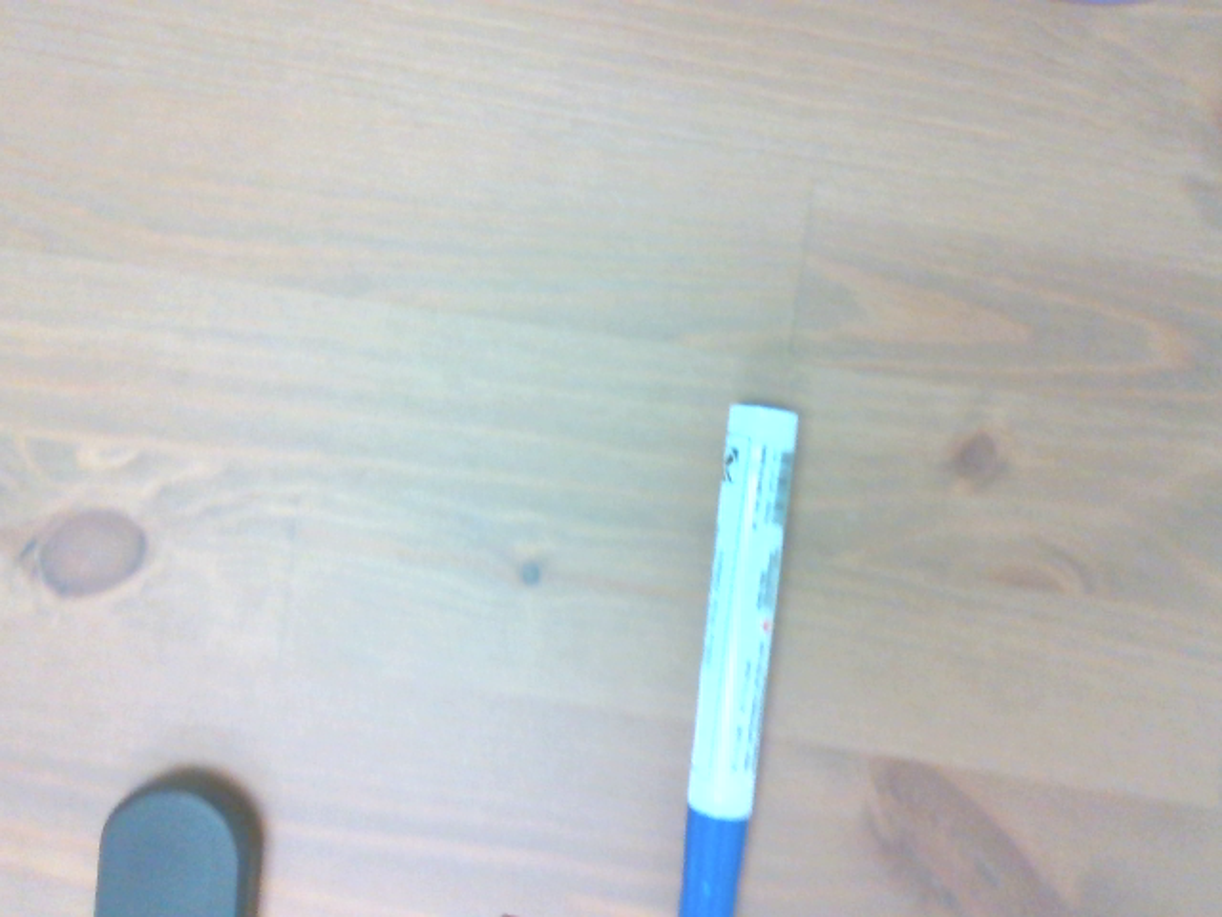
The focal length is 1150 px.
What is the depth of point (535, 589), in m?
0.29
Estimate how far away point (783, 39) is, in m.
0.28
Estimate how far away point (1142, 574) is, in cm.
28.4
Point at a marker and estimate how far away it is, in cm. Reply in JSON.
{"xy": [739, 660], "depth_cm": 27.4}
